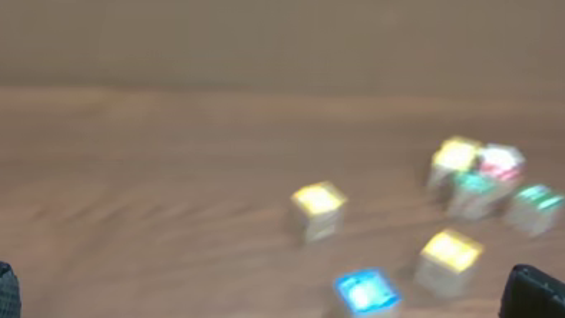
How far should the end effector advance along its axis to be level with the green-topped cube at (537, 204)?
~10.4 inches
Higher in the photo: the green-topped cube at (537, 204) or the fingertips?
the green-topped cube at (537, 204)
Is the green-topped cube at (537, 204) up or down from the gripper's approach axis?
down
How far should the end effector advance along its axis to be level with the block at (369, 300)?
~5.7 inches
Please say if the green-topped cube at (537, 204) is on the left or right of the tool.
right
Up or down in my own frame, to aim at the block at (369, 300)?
down
